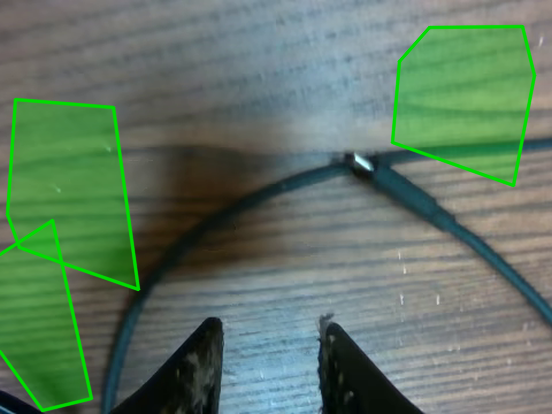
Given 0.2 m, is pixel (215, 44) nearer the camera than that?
yes
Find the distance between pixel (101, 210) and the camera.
about 0.113 m
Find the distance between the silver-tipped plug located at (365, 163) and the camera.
about 0.117 m
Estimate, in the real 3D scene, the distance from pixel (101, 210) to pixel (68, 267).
about 0.021 m
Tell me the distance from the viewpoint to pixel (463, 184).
about 0.121 m
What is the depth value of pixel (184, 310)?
about 0.120 m
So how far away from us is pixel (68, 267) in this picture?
about 0.115 m
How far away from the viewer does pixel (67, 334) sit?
about 0.119 m
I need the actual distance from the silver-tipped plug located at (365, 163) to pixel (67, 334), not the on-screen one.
about 0.109 m
